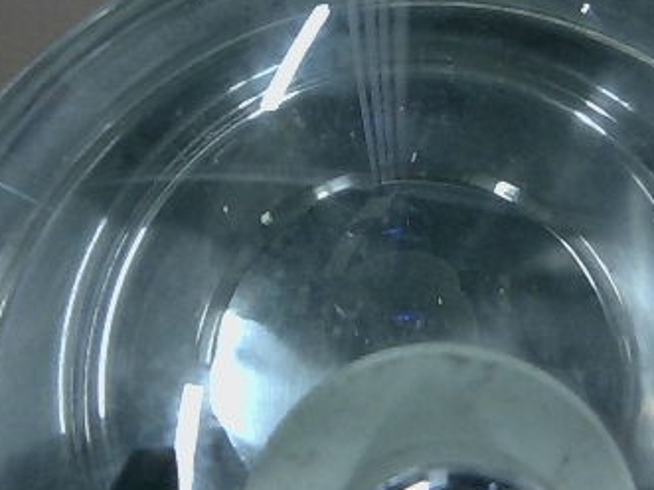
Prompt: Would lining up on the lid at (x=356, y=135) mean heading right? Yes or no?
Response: no

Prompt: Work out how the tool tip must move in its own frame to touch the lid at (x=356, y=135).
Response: left by 1.9 cm, up by 5.0 cm, forward by 6.4 cm

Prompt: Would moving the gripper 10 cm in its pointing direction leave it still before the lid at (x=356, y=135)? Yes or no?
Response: no

